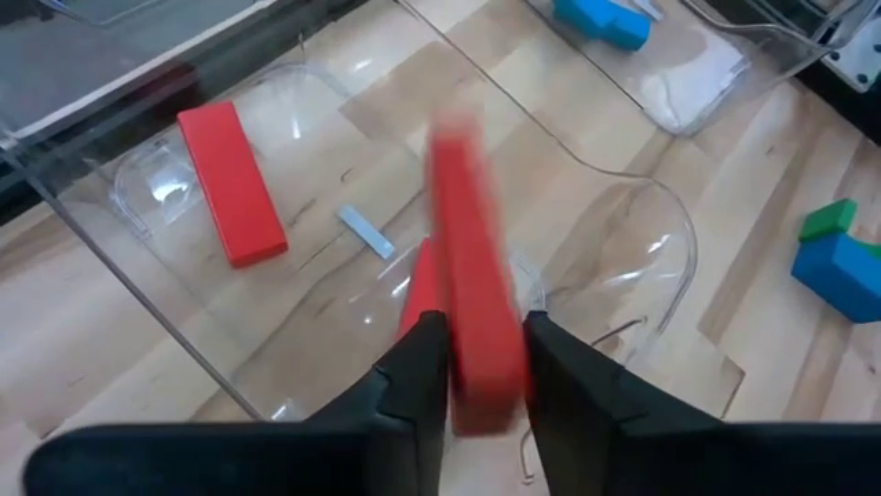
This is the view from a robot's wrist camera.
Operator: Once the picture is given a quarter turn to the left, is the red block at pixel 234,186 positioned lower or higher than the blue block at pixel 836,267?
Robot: lower
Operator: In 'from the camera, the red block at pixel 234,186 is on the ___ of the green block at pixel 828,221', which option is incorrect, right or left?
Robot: right
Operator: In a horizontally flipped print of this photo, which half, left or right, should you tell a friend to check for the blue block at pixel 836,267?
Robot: left
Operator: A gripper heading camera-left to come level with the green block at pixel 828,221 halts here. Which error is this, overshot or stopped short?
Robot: overshot
